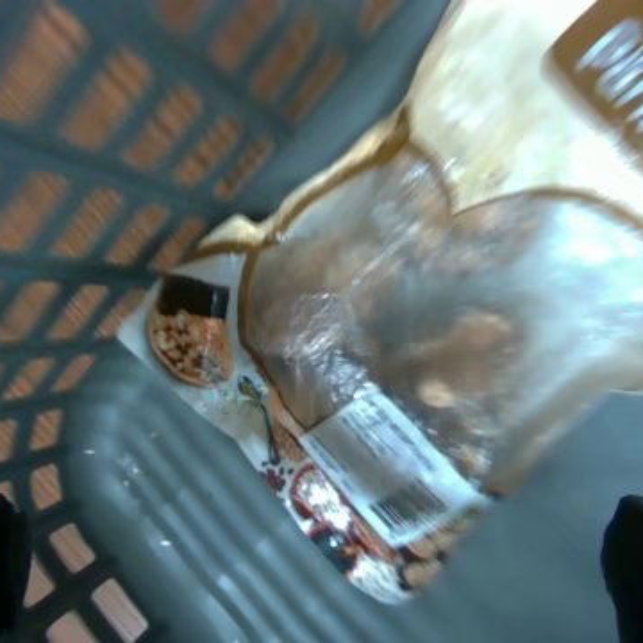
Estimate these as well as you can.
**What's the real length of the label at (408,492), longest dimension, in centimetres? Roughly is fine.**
5 cm

